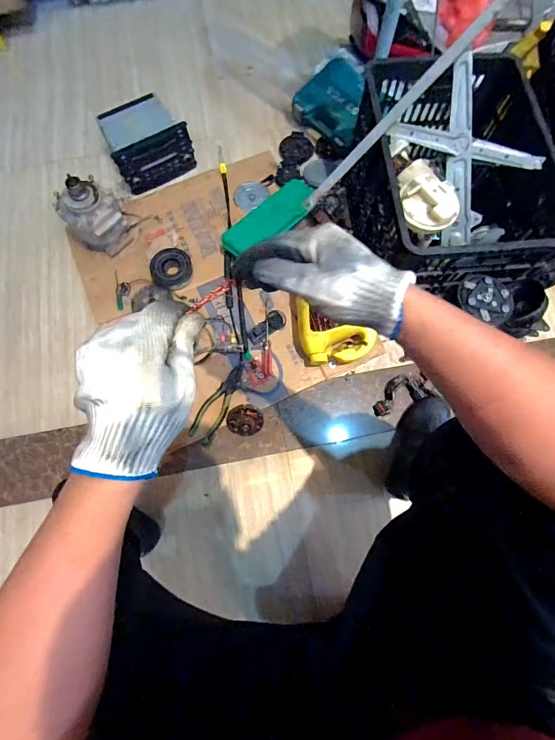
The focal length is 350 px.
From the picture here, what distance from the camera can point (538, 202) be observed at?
2.446 feet

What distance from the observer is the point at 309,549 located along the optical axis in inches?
29.13

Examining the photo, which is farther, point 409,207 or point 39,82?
point 39,82

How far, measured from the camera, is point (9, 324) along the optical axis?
892 mm

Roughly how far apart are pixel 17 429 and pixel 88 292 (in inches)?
15.03

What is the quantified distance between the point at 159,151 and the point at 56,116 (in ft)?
1.60

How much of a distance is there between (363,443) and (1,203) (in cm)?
125.9

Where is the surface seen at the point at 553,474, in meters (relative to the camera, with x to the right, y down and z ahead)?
(0.206, 0.078, 0.258)

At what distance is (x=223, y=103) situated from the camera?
3.681 feet

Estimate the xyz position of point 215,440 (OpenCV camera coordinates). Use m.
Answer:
(-0.147, 0.167, 0.812)

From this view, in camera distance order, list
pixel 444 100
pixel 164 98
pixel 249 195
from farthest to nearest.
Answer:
pixel 164 98 > pixel 249 195 > pixel 444 100

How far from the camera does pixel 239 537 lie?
0.74 meters

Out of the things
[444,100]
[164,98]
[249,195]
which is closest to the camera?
[444,100]

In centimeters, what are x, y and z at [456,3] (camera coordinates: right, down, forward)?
(51.9, -106.1, 100.0)

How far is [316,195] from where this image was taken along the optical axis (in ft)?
2.60

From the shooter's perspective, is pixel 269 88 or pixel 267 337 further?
pixel 269 88

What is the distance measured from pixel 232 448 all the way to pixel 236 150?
89.5 cm

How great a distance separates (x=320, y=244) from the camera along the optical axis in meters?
0.29

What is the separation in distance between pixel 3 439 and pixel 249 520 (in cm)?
60.9

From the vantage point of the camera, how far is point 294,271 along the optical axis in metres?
0.29

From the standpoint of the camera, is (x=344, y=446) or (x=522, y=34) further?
(x=522, y=34)

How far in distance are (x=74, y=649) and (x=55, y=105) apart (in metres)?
1.50

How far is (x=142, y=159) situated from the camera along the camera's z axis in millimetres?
924
